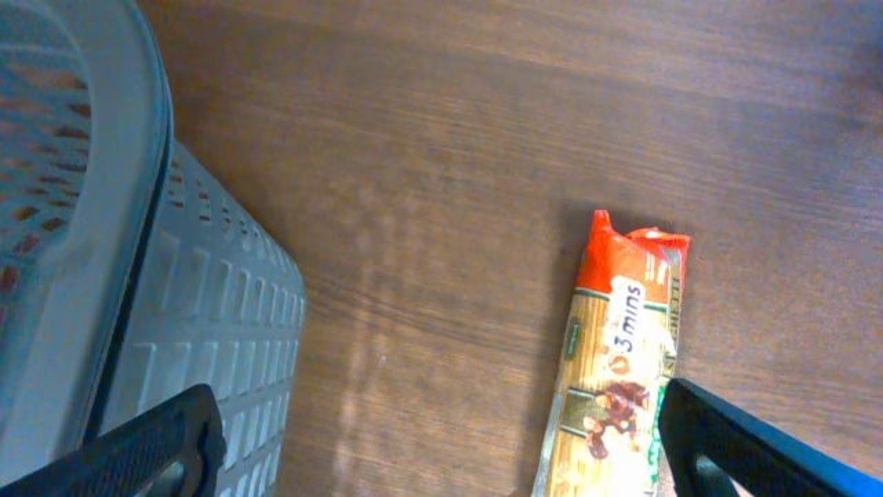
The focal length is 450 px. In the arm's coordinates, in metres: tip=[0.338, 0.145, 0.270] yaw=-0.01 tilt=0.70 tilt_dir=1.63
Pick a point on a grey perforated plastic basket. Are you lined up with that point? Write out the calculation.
Grey perforated plastic basket: pixel (117, 276)
Going straight down, the gripper lands at: (460, 372)
Error right in the image ≈ -0.085 m
Error up in the image ≈ 0.030 m
Image right, in the arm's axes = (cos(yaw), sin(yaw)) = (cos(-0.01), sin(-0.01)) = (1.000, -0.010)
Image up, in the arm's axes = (-sin(yaw), cos(yaw)) = (0.010, 1.000)
Move = error right × image right + error up × image up = -0.085 × (1.000, -0.010) + 0.030 × (0.010, 1.000) = (-0.085, 0.031) m
New position = tip + move = (0.338, 0.145) + (-0.085, 0.031) = (0.253, 0.176) m
Length of the move = √((-0.085)² + 0.031²) = 0.090 m
Lined up (within 0.02 m)? 0.090 ≥ 0.02, so no
